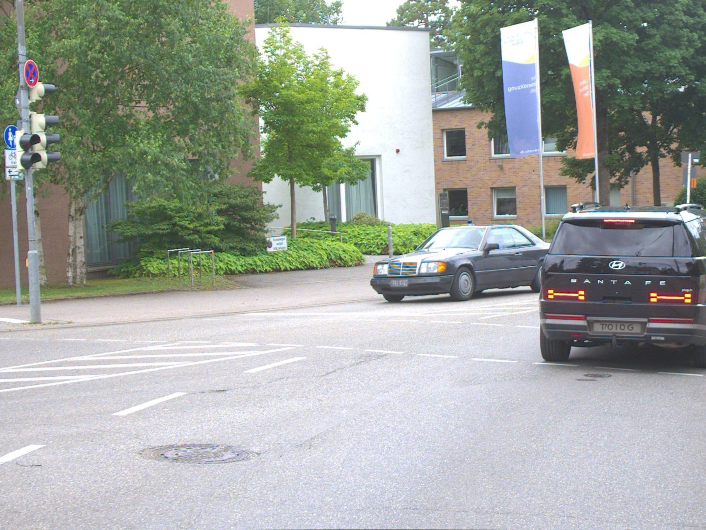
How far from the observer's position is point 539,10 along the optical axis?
155ft

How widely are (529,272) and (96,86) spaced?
893 cm

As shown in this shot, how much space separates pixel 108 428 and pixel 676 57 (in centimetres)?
4062

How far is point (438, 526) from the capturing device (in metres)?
8.04

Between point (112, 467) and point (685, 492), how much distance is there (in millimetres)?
3664

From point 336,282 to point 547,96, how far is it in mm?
15162

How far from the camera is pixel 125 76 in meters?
29.2

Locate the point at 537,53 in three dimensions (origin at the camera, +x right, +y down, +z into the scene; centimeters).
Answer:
(572, -652, 4691)

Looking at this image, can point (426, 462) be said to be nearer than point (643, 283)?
Yes

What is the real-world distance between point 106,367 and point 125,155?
1397 centimetres

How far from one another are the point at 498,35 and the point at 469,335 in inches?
1197

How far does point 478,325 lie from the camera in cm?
2116

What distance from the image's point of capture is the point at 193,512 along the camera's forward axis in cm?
848

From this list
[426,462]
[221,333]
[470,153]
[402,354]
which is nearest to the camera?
[426,462]

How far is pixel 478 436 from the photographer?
11.5 m

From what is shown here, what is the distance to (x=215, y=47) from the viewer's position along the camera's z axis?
1181 inches

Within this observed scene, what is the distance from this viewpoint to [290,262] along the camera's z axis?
37.2m

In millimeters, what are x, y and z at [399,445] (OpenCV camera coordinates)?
(330, 1287, 10833)

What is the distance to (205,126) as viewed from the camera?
2978cm

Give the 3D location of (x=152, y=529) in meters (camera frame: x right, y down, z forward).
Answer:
(-1.05, 1.37, 7.93)

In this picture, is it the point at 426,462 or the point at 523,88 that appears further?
the point at 523,88

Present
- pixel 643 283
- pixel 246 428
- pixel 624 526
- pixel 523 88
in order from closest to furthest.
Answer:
pixel 624 526, pixel 246 428, pixel 643 283, pixel 523 88

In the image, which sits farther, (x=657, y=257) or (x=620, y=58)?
(x=620, y=58)
